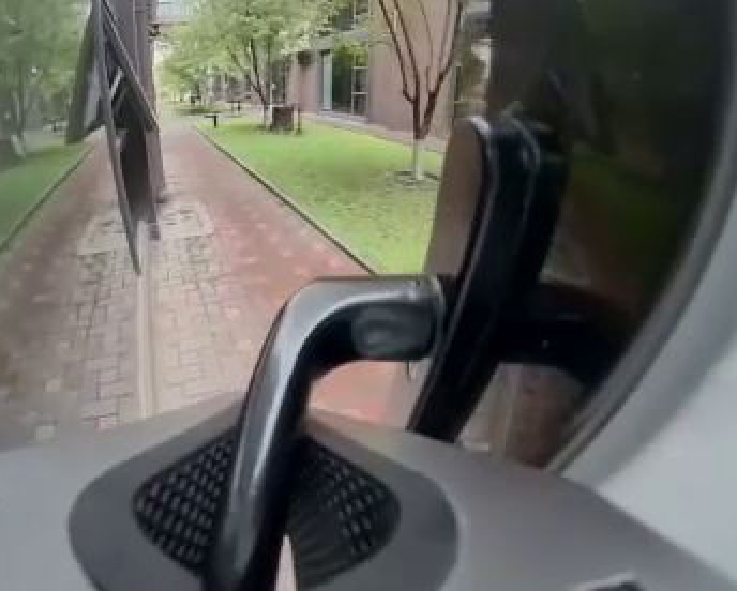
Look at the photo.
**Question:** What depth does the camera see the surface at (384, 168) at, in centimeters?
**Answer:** 469.3

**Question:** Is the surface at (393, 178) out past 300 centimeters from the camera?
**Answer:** yep

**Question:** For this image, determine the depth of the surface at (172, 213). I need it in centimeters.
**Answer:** 290.7

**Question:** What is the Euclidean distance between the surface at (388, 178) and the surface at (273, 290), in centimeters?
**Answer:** 280.4

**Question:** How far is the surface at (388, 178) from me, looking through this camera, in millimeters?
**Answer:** 4243

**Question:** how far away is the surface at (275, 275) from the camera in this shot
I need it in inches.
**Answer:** 88.2

